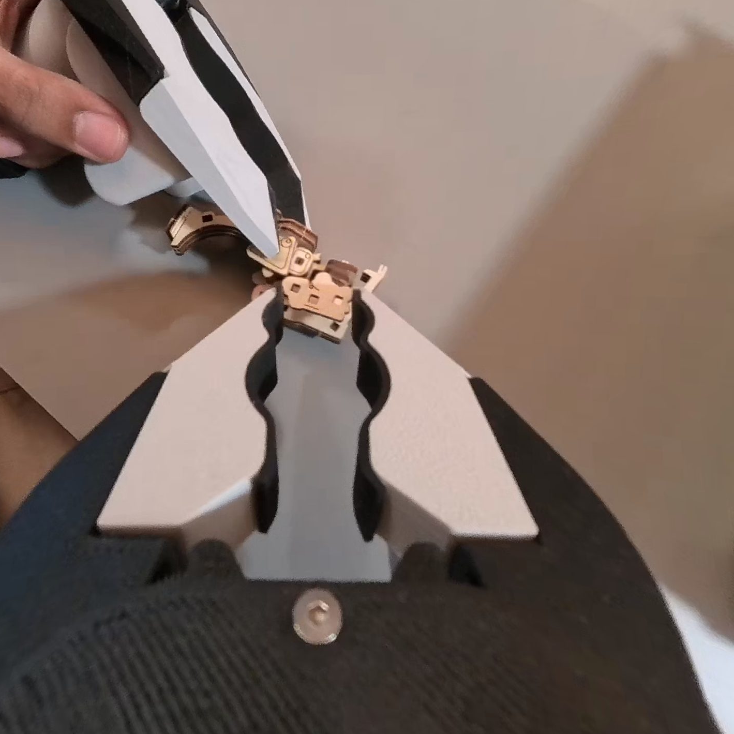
Who is nearer to the camera, the surface at (68,265) or the surface at (682,34)?
a. the surface at (68,265) b. the surface at (682,34)
a. the surface at (68,265)
Quick one: depth of the surface at (312,257)?
a. 6.3 inches b. 12.0 inches c. 3.3 inches
a. 6.3 inches
What's the camera depth reading for the surface at (130,238)?
a. 6.9 inches b. 3.5 inches
a. 6.9 inches
how far the surface at (324,554) from the surface at (68,265)
a. 6.4 inches b. 3.1 inches
a. 6.4 inches
Along the viewing direction, how far away is the surface at (287,53)?
a. 14.8 inches b. 4.5 inches c. 8.2 inches
c. 8.2 inches
